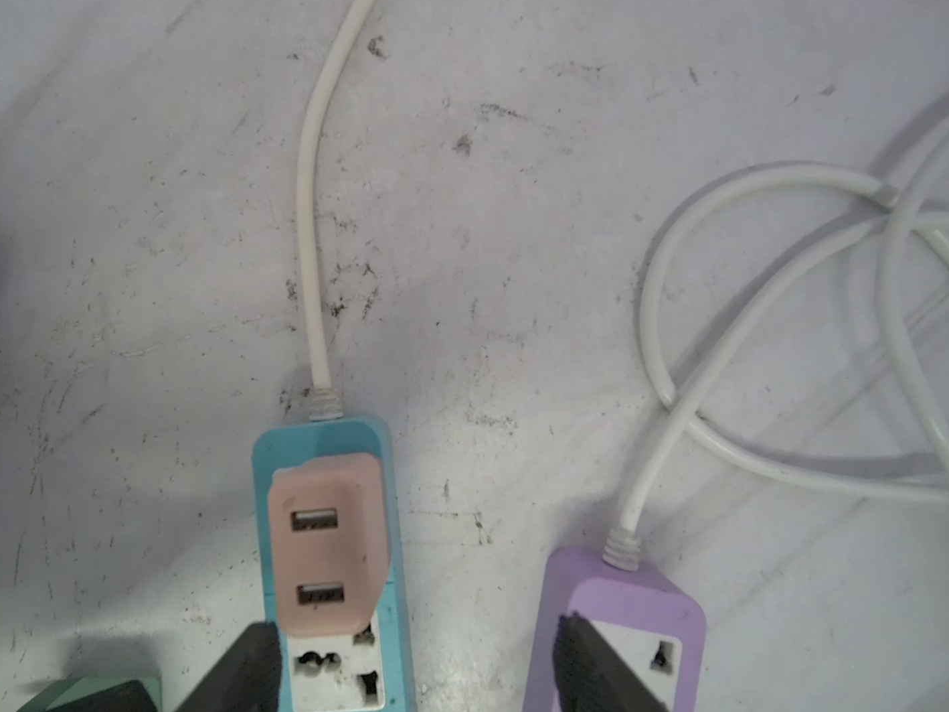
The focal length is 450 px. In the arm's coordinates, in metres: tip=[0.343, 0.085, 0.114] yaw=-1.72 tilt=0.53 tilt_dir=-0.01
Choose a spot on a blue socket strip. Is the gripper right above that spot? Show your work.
Blue socket strip: at (344, 698)
Where the gripper would land: (423, 525)
Gap right in the image ~ -0.028 m
Gap up in the image ~ -0.052 m
Image right, in the arm's axes = (cos(yaw), sin(yaw)) = (cos(-1.72), sin(-1.72)) = (-0.149, -0.989)
Image up, in the arm's axes = (-sin(yaw), cos(yaw)) = (0.989, -0.149)
Move = gap right * image right + gap up * image up = -0.028 * (-0.149, -0.989) + (-0.052) * (0.989, -0.149) = (-0.047, 0.035) m
Goal = tip + move = (0.343, 0.085) + (-0.047, 0.035) = (0.296, 0.120) m
Length of the move = sqrt((-0.047)**2 + 0.035**2) = 0.059 m
Lined up (within 0.02 m)? 0.059 >= 0.02, so no
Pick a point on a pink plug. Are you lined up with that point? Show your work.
Pink plug: at (324, 546)
Where the gripper would land: (423, 525)
Gap right in the image ~ -0.023 m
Gap up in the image ~ 0.012 m (measured in the arm's xy plane; from this camera angle, the point appears below the landing spot)
Image right, in the arm's axes = (cos(yaw), sin(yaw)) = (cos(-1.72), sin(-1.72)) = (-0.149, -0.989)
Image up, in the arm's axes = (-sin(yaw), cos(yaw)) = (0.989, -0.149)
Move = gap right * image right + gap up * image up = -0.023 * (-0.149, -0.989) + 0.012 * (0.989, -0.149) = (0.015, 0.021) m
Goal = tip + move = (0.343, 0.085) + (0.015, 0.021) = (0.358, 0.106) m
Length of the move = sqrt(0.015**2 + 0.021**2) = 0.026 m
Lined up (within 0.02 m)? 0.026 >= 0.02, so no
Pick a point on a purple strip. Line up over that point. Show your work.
Purple strip: at (620, 615)
Where the gripper would land: (423, 525)
Gap right in the image ~ 0.070 m
Gap up in the image ~ -0.023 m
Image right, in the arm's axes = (cos(yaw), sin(yaw)) = (cos(-1.72), sin(-1.72)) = (-0.149, -0.989)
Image up, in the arm's axes = (-sin(yaw), cos(yaw)) = (0.989, -0.149)
Move = gap right * image right + gap up * image up = 0.070 * (-0.149, -0.989) + (-0.023) * (0.989, -0.149) = (-0.033, -0.066) m
Goal = tip + move = (0.343, 0.085) + (-0.033, -0.066) = (0.310, 0.019) m
Length of the move = sqrt((-0.033)**2 + (-0.066)**2) = 0.074 m
Lined up before moving (within 0.02 m)? 0.074 >= 0.02, so no
